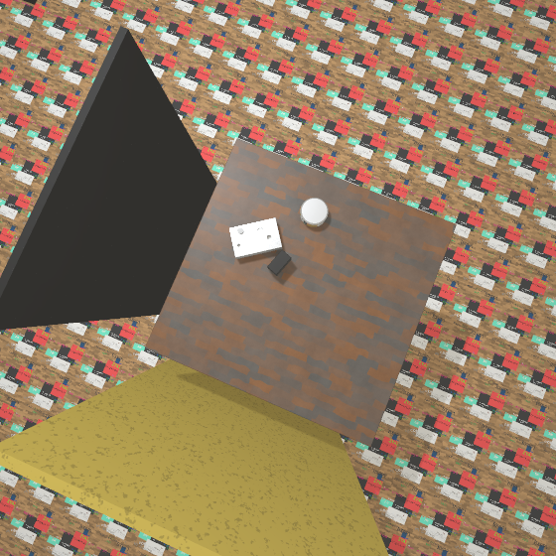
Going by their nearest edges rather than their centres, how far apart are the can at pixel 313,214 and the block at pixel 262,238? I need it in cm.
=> 7.7cm
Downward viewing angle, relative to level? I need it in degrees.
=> 85°
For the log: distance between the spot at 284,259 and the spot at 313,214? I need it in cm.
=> 16.5cm
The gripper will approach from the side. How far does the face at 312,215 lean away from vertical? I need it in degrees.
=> 90°
